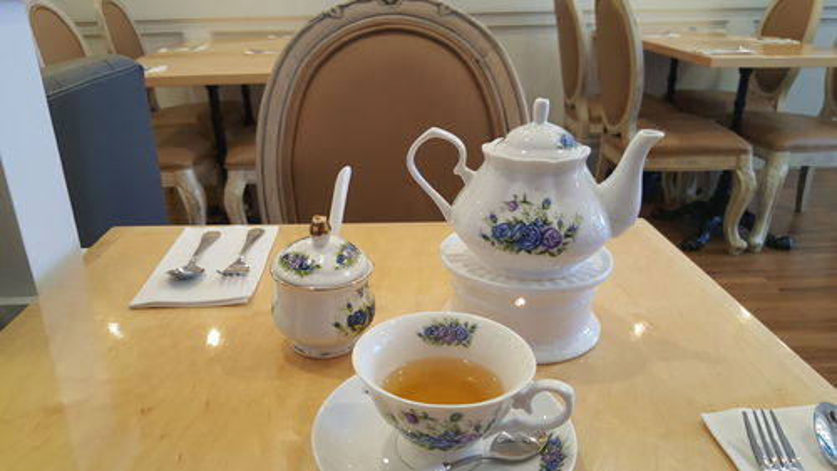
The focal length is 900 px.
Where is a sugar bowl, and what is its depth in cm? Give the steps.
Pixel: (322, 292)
Edges: (320, 217), (323, 357)
Size in pixels = √((323 - 320)² + (357 - 217)²) = 140 px
Actual size ≈ 10.9 cm
Depth = focal length · actual size / size in pixels = 900 · 10.9 / 140 = 70.1 cm
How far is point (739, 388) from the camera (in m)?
0.68
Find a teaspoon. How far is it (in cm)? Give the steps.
Pixel: (503, 450)
Edges: (422, 470), (549, 436)
Size in pixels = √((549 - 422)² + (470 - 436)²) = 131 px
Actual size ≈ 8.8 cm
Depth = focal length · actual size / size in pixels = 900 · 8.8 / 131 = 60.5 cm
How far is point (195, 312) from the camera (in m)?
0.78
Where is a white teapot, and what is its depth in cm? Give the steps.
Pixel: (538, 196)
Edges: (434, 200), (638, 193)
Size in pixels = √((638 - 434)² + (200 - 193)²) = 204 px
Actual size ≈ 15.8 cm
Depth = focal length · actual size / size in pixels = 900 · 15.8 / 204 = 69.7 cm
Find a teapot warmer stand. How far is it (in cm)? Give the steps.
Pixel: (531, 300)
Edges: (446, 267), (598, 322)
Size in pixels = √((598 - 446)² + (322 - 267)²) = 162 px
Actual size ≈ 12.9 cm
Depth = focal length · actual size / size in pixels = 900 · 12.9 / 162 = 71.7 cm
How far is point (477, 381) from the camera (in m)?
0.61
